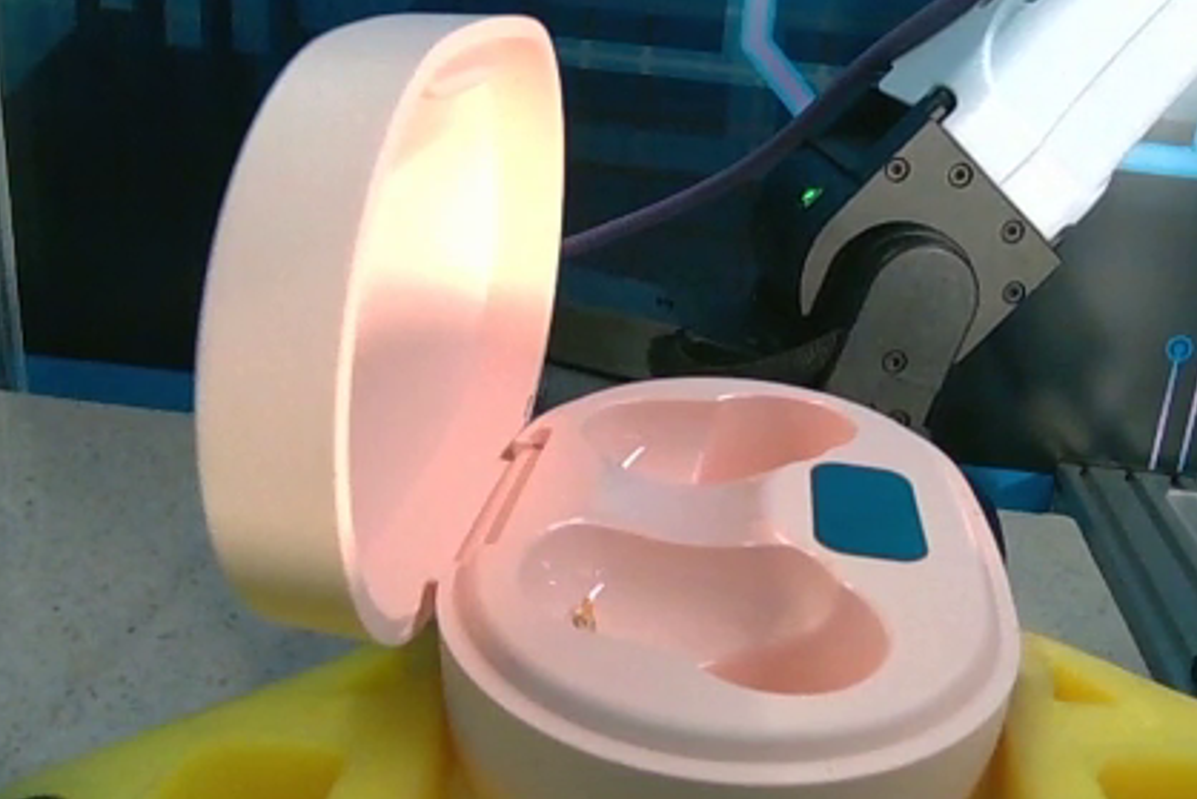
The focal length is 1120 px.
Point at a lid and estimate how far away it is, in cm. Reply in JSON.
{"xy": [419, 161], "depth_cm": 9.3}
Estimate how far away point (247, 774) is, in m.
0.069
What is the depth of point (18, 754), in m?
0.409
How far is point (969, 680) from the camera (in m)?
0.070
